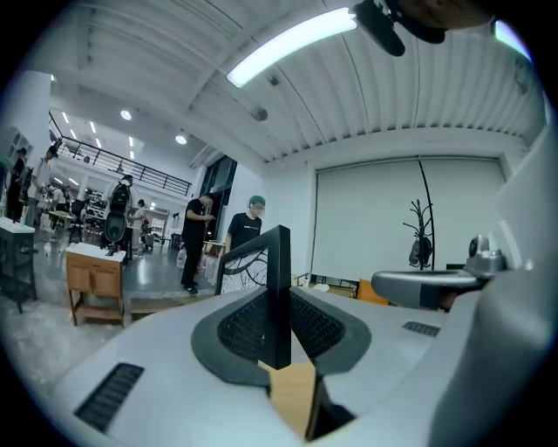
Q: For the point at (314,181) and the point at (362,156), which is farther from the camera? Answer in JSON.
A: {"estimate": "point at (314,181)"}
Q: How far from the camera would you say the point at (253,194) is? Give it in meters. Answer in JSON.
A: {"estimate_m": 2.95}
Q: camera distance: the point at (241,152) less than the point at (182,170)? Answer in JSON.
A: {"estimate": true}
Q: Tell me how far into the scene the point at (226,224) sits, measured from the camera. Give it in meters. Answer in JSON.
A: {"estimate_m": 3.34}
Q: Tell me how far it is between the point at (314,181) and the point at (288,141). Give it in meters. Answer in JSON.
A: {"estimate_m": 0.84}
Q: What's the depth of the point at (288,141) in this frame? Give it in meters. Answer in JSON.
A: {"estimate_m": 2.11}
